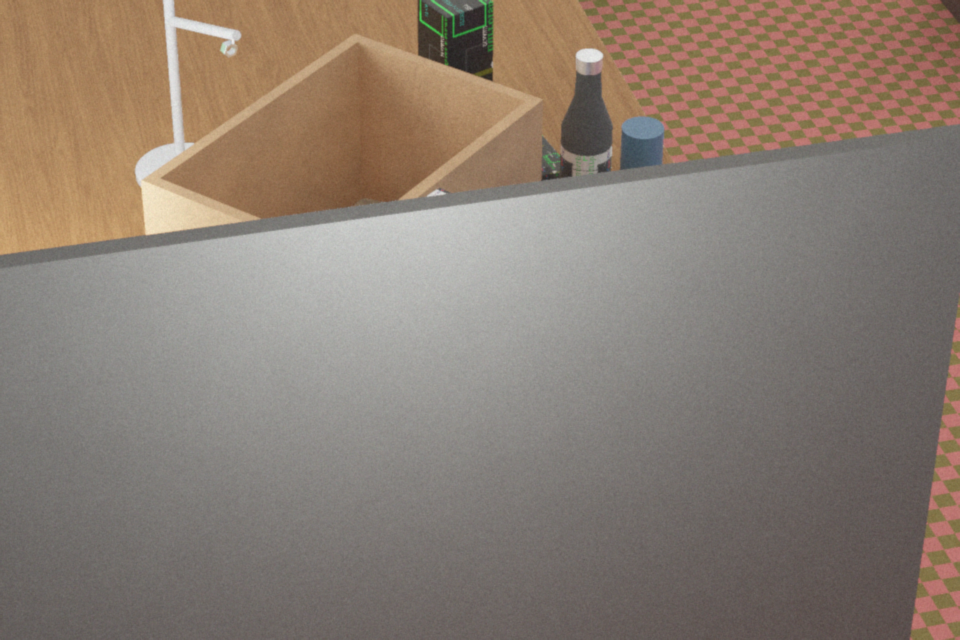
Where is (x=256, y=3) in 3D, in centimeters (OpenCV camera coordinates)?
(-30.4, -43.1, 341.7)

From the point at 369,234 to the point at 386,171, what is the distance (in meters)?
0.87

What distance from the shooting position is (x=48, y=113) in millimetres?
3182

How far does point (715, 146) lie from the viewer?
180.10 inches

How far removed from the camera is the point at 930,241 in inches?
89.17

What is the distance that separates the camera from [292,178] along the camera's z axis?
287.4 centimetres

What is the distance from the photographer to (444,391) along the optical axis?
87.53 inches

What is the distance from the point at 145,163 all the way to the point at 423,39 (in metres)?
0.37

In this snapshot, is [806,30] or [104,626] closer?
[104,626]

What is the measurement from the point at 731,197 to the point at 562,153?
2.451ft

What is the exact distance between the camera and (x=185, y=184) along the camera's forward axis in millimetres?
2699

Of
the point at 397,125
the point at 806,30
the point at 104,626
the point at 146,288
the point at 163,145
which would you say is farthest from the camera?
the point at 806,30

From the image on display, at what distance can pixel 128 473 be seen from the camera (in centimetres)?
218.7

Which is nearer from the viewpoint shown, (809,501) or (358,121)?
(809,501)

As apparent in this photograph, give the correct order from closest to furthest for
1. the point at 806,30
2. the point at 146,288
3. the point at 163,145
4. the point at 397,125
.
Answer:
the point at 146,288 → the point at 397,125 → the point at 163,145 → the point at 806,30

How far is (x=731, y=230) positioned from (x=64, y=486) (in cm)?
62.3

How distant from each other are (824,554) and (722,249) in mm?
406

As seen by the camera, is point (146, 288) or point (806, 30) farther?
point (806, 30)

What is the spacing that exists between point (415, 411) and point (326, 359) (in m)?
0.11

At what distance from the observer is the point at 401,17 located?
3388 mm

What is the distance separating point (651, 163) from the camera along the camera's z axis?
303.5 centimetres

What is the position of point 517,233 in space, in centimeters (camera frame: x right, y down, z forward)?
(3.2, -7.4, 214.4)

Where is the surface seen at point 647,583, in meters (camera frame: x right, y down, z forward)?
(0.162, 0.255, 2.424)
